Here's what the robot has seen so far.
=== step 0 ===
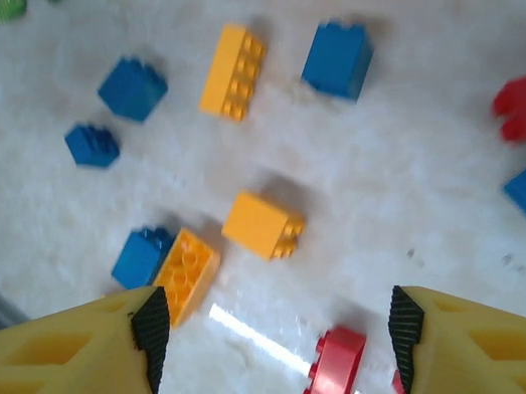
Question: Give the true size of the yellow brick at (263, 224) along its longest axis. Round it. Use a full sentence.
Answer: Lengthwise, the yellow brick at (263, 224) comes in at around 0.05 metres.

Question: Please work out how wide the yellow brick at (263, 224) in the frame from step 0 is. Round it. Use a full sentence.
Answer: The yellow brick at (263, 224) in the frame from step 0 measures 0.03 metres across.

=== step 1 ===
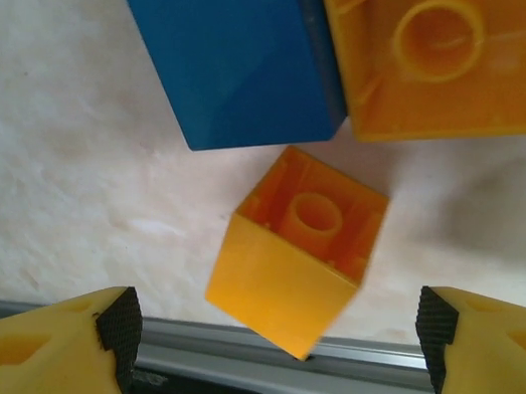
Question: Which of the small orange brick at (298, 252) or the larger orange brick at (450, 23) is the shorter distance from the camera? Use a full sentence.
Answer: Between the small orange brick at (298, 252) and the larger orange brick at (450, 23), the one that comes first in depth is the larger orange brick.

